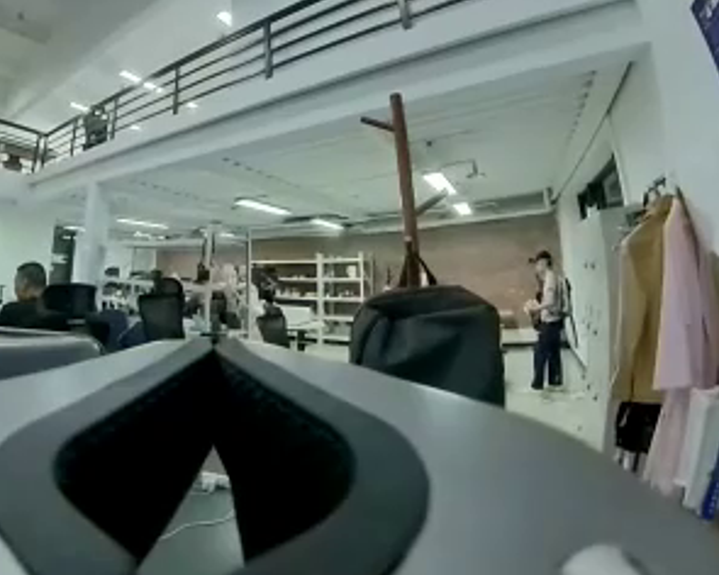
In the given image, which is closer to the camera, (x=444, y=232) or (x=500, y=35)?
(x=500, y=35)

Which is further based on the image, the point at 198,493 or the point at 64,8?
the point at 64,8

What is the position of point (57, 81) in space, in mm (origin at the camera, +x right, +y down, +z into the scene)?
(-5532, -3609, 4523)

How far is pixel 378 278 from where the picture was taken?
6.993 meters

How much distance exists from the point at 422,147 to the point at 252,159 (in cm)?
199.7

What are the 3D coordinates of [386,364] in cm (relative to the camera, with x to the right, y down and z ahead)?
(5.2, 14.3, 74.8)

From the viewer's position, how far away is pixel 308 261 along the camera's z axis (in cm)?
694.6

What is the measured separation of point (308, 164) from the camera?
438.7cm

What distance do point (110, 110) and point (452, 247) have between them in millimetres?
6553

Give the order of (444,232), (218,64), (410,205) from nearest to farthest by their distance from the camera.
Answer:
(410,205), (218,64), (444,232)

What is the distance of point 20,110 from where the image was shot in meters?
5.186

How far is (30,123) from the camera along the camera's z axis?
6.035m

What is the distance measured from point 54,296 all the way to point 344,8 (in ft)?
10.125

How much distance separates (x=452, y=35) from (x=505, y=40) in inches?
13.39

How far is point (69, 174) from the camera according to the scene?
4.012m

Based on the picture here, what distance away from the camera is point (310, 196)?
5819mm

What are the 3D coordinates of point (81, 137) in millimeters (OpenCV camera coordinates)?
(-4354, -2189, 4373)

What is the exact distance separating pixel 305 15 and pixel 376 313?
3168mm

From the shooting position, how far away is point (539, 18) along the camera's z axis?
6.230ft

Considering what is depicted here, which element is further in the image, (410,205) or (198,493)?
(198,493)

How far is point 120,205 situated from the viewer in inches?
197.83

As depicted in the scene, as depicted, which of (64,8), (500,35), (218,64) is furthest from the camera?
(64,8)

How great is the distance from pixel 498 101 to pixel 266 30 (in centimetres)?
226.3
